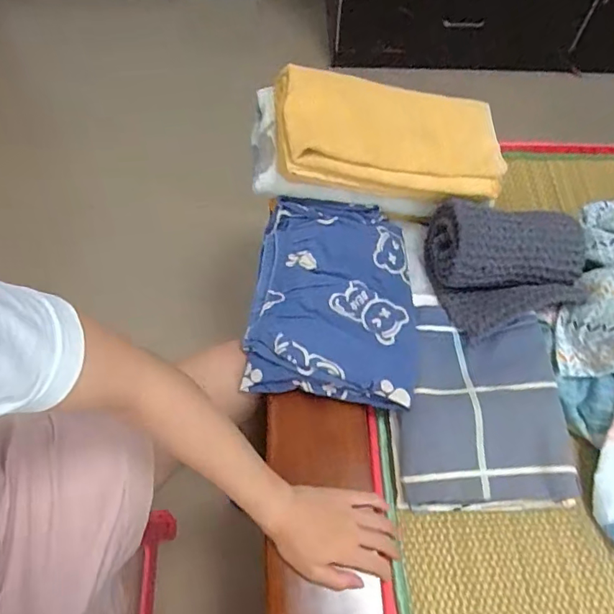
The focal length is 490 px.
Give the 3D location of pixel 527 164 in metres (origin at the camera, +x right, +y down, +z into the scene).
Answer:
(0.379, -0.245, 0.849)

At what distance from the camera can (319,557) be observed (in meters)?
0.486

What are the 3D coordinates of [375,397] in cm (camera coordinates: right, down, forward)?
(7.9, 10.4, 56.9)

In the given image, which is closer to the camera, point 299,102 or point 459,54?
point 299,102

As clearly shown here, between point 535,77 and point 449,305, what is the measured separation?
152.8 cm

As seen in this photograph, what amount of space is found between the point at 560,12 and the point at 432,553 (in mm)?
1712

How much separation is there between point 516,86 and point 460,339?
5.125 feet

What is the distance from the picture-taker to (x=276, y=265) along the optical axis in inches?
25.03

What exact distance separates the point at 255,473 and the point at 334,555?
0.122 m

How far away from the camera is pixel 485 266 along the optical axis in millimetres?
625

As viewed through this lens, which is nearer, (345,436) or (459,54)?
(345,436)

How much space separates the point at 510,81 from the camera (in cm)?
178.7

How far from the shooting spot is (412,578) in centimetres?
53.3

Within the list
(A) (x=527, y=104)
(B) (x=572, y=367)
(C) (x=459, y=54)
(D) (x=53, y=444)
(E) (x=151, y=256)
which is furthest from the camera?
(A) (x=527, y=104)

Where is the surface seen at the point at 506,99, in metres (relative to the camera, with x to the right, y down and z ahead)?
(0.754, -0.785, 1.861)

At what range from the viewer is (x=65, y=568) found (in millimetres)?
449

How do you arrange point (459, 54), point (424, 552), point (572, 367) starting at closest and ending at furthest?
point (424, 552), point (572, 367), point (459, 54)

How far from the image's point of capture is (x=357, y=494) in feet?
1.748

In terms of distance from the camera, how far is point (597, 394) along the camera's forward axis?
59.3 centimetres

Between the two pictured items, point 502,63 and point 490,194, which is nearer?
point 490,194

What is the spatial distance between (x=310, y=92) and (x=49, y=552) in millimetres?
574

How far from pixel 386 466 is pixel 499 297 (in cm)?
26.3

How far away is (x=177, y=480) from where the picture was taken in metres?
1.021
